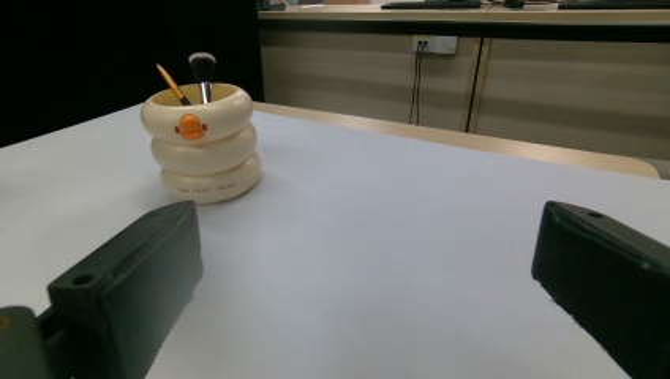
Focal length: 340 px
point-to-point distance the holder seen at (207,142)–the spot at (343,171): 15.1 cm.
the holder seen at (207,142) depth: 30.7 cm.
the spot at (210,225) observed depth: 31.2 cm.
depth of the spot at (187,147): 30.5 cm.
